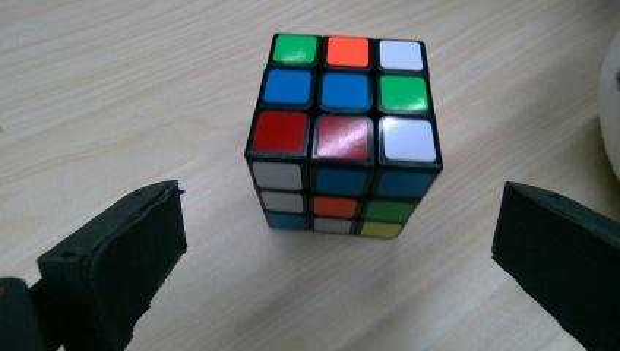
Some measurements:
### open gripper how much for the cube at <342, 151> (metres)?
0.06 metres

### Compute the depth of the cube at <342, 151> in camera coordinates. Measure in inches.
4 inches

